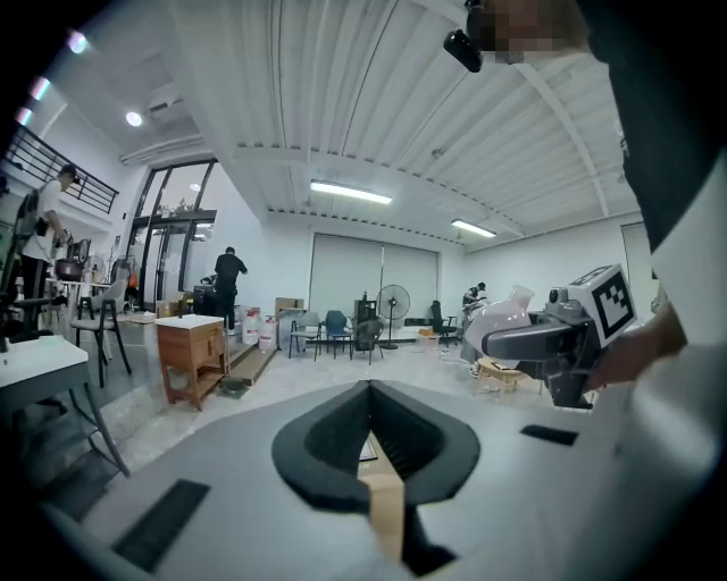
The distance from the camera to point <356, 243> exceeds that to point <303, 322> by 3.6 feet.
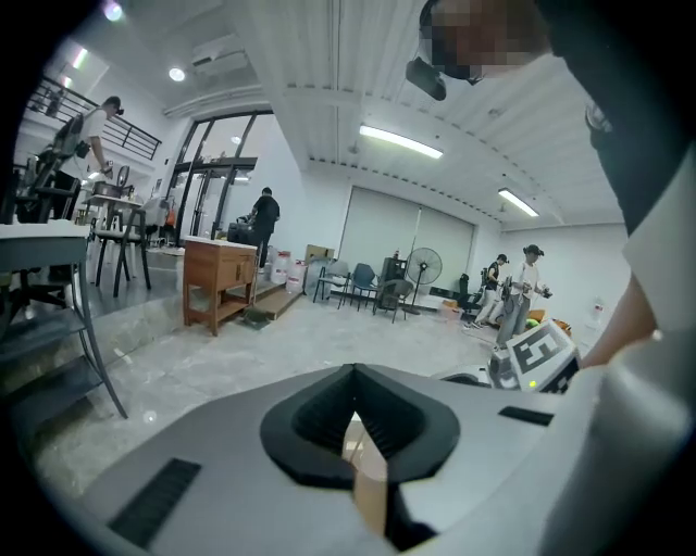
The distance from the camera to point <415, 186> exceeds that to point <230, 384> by 8.7 feet.
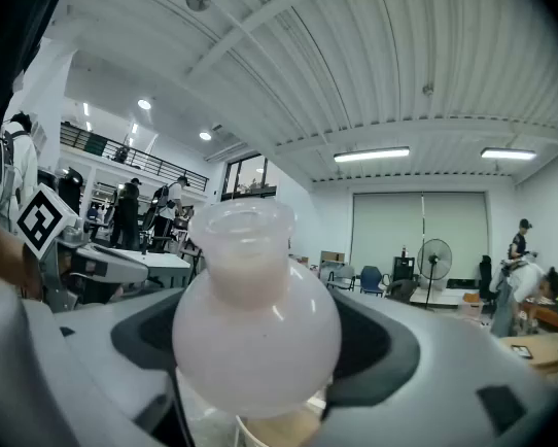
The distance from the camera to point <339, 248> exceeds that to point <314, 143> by 4.8 feet.
